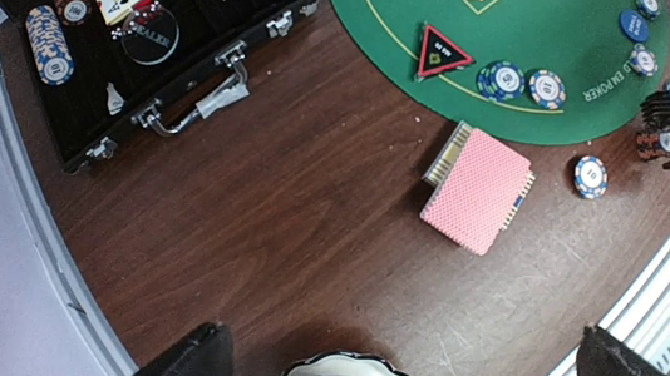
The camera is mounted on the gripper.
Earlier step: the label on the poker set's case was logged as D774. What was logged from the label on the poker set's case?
D774
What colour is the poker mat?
Green
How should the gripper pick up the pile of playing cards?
Square the cards up first, then grip them gently by opposite edges so they don't slide apart.
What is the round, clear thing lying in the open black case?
A dealer button
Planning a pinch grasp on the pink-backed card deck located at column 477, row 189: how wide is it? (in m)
Around 0.087 m across.
